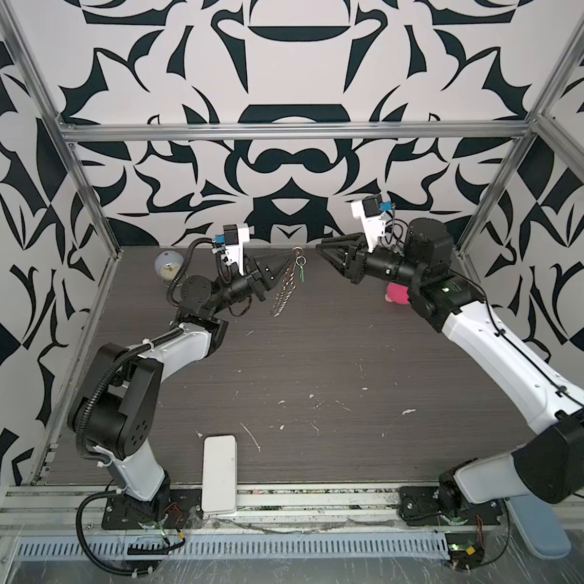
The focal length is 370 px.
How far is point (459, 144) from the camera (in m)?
1.01
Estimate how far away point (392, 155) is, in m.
1.04
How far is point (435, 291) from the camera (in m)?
0.56
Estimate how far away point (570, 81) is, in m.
0.85
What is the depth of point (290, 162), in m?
1.05
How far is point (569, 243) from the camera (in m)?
0.84
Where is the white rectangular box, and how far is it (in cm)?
(219, 451), 78.2 cm
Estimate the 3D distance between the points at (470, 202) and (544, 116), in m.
0.30
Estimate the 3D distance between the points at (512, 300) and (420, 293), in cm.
64.4
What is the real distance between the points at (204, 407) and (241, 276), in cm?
39.1
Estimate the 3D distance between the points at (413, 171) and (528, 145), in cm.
28.6
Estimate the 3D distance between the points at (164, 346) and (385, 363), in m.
0.63
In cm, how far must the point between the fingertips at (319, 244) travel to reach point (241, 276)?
16.2
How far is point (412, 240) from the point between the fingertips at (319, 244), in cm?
18.7
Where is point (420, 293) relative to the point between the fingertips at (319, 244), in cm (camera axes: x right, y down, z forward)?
14.2, 9.1, -13.0
